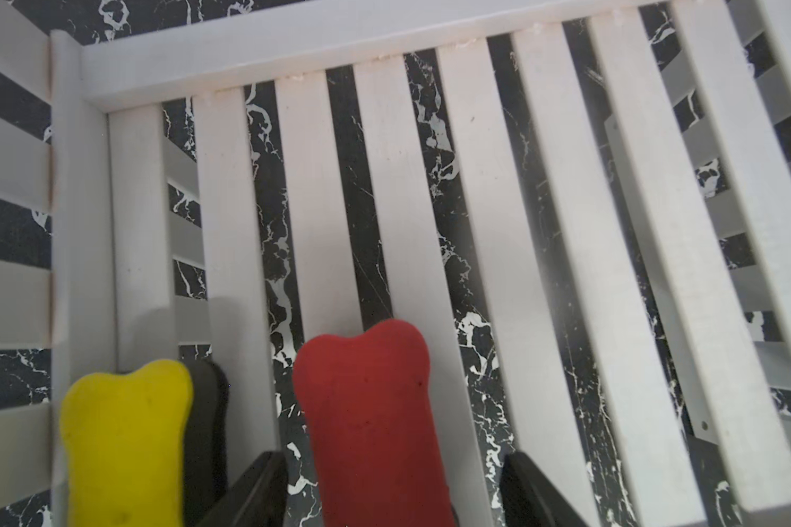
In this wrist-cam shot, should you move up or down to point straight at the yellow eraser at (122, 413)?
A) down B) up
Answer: B
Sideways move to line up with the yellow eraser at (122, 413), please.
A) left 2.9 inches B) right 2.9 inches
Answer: A
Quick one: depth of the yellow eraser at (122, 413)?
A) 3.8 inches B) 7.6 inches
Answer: A
